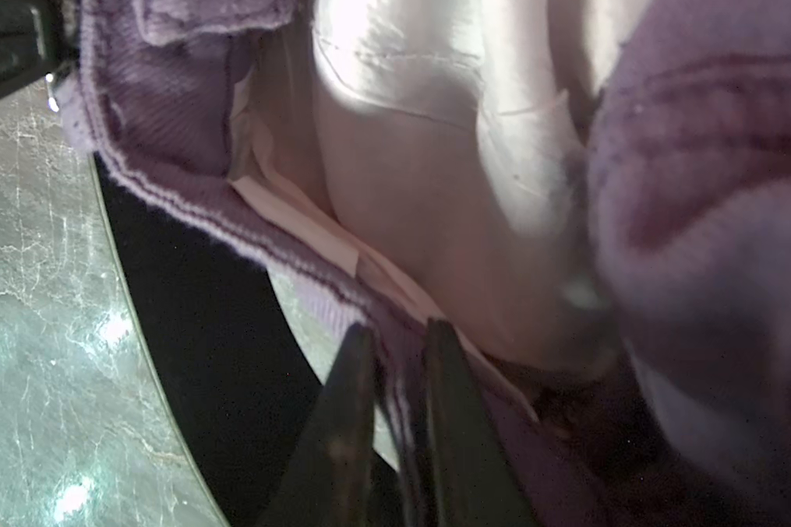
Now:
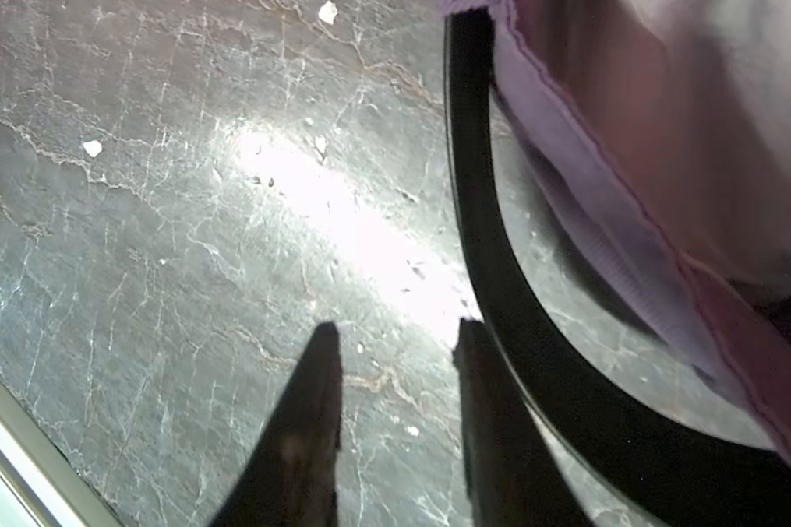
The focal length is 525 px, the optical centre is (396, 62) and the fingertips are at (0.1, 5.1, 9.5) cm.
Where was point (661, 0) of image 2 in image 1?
[358, 58]
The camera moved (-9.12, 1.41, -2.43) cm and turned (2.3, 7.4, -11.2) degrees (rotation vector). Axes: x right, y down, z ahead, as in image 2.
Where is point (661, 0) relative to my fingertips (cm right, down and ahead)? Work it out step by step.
In image 1: (358, 58)
Lens distortion: small
Corrected for the turn = (358, 58) rotated by (-2.3, -7.4, 11.2) degrees = (289, 65)
Disparity in x = 289 - 661 = -372 px
Pixels from centre = 289 - 396 = -107 px
Depth = (focal length · move right - pixels from centre · move ahead) / disparity = (525 · (-9.12) - (-107) · (-2.43)) / (-372) = (-4788 - 260.01) / (-372) = -5048.01 / (-372) = 13.6 cm
Right of the camera = (x - centre x) · depth / focal length = (661 - 396) · 13.6 / 525 = 6.9 cm
Down from the camera = (y - centre y) · depth / focal length = (0 - 62) · 13.6 / 525 = -1.6 cm
Offset = (right, down, depth) - fingertips = (6.9, -1.6, 13.6) - (0.1, 5.1, 9.5) = (6.8, -6.7, 4.1) cm
Is that point where the fingertips would close? no
